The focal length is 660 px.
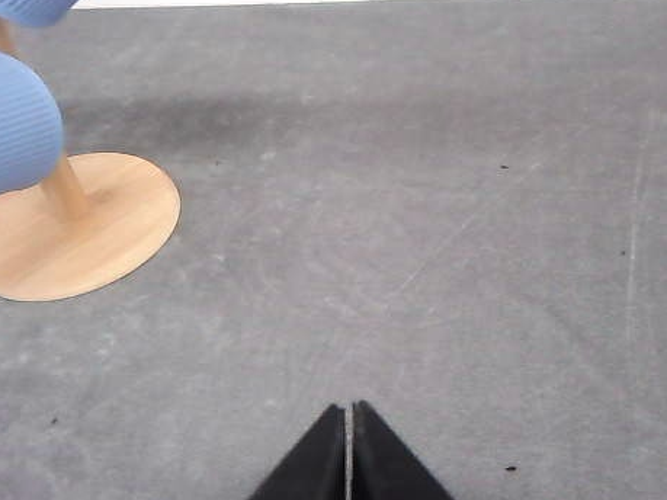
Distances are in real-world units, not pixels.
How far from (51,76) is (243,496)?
1.622 feet

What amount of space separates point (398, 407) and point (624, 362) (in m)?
0.127

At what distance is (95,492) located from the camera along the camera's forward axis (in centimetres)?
33.7

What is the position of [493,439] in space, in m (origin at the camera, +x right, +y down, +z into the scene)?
(0.082, 0.097, 0.334)

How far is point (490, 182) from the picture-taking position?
477mm

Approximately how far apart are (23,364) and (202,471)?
0.142m

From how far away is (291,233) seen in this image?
0.459m

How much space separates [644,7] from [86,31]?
56.9cm

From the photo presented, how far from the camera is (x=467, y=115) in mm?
541

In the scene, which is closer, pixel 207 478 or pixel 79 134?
pixel 207 478

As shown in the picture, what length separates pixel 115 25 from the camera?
722 millimetres

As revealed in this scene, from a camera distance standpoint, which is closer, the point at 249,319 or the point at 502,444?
the point at 502,444

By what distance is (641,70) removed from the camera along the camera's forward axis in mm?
562

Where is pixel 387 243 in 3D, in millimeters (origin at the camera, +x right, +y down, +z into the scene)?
(36, -4, 443)

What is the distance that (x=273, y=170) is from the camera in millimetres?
513

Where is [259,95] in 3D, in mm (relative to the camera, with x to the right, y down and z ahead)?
(-66, -138, 594)

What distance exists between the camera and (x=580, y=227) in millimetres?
436

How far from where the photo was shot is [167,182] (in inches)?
19.80

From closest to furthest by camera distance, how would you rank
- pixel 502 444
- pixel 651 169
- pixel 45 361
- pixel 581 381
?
pixel 502 444 < pixel 581 381 < pixel 45 361 < pixel 651 169

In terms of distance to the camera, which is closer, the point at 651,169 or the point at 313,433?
the point at 313,433

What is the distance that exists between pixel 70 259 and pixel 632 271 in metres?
0.367

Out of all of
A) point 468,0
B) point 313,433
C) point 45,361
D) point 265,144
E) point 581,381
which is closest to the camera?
point 313,433

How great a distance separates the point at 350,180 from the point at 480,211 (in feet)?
0.328
